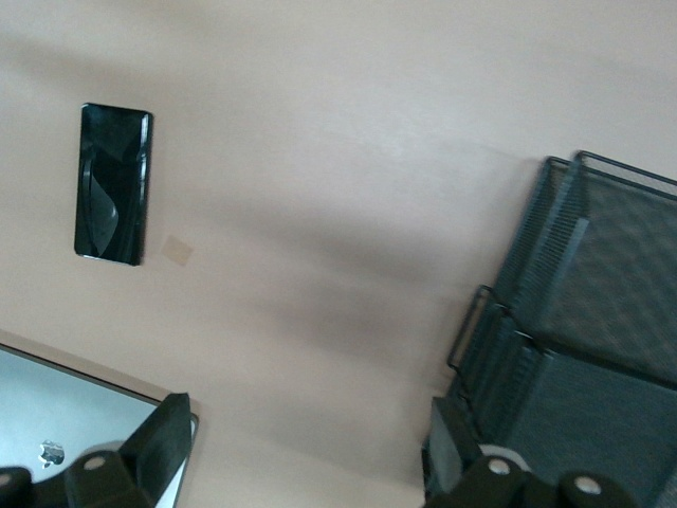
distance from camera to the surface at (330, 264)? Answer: Approximately 16.4 inches
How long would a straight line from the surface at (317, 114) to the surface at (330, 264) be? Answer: Approximately 5.8 inches
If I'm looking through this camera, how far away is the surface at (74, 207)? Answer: Approximately 17.1 inches
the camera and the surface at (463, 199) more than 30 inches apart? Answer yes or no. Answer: No
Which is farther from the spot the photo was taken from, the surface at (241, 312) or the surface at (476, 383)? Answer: The surface at (241, 312)
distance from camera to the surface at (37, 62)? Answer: Approximately 16.2 inches
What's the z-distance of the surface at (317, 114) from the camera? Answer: Approximately 15.4 inches
